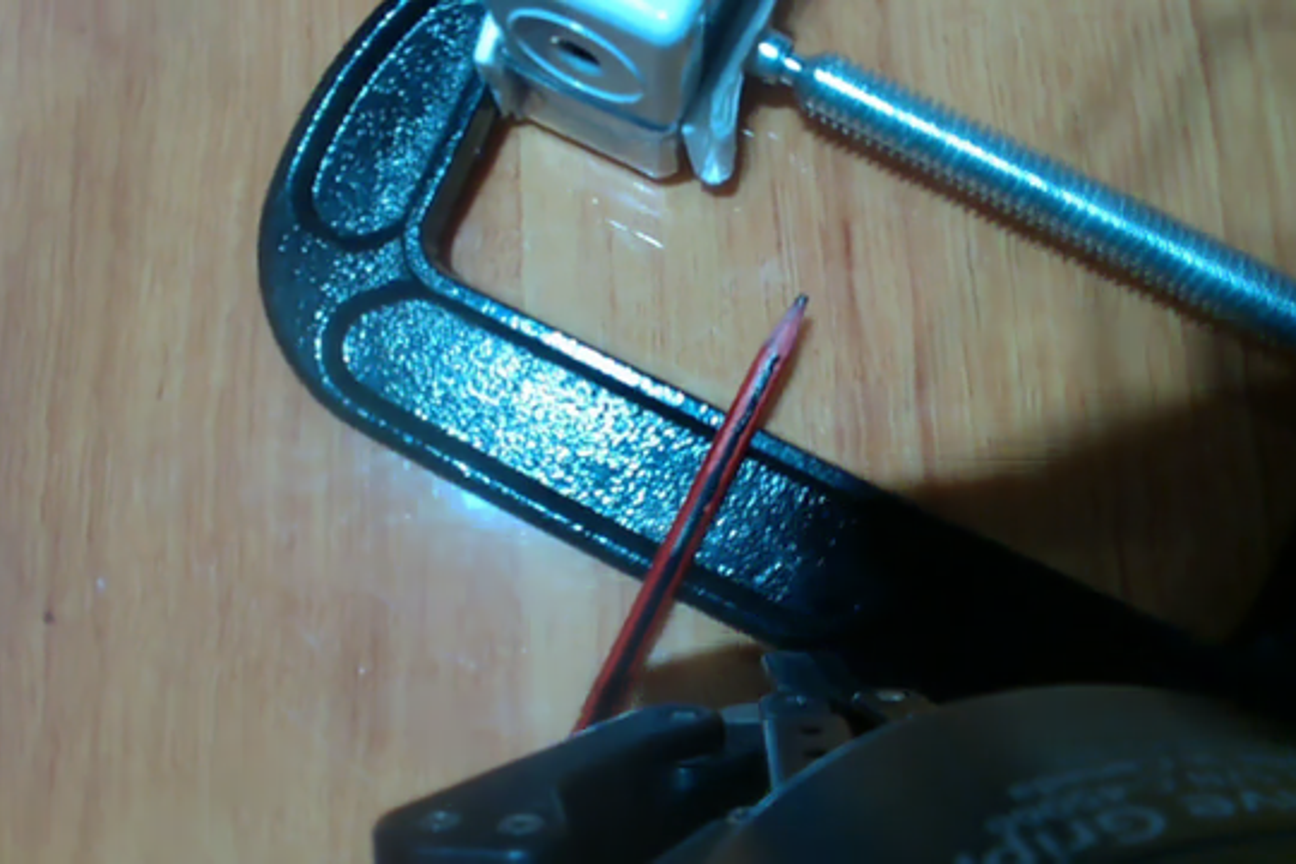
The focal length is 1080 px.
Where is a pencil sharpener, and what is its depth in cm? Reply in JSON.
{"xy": [618, 70], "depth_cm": 21.8}
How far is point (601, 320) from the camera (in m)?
0.277
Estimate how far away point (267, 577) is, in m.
0.276
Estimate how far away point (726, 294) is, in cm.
27.6
